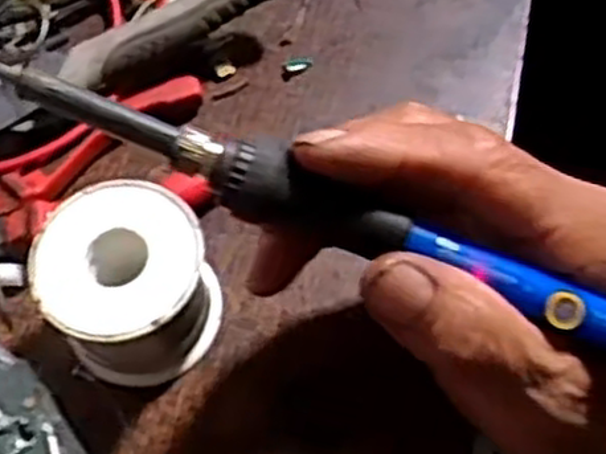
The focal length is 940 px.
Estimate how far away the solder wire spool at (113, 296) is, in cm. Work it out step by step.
Edges: (127, 179), (127, 388)
Actual size ≈ 6.8 cm
Apparent size = 388 - 179 = 209 px
Depth = focal length · actual size / apparent size = 940 · 6.8 / 209 = 30.6 cm
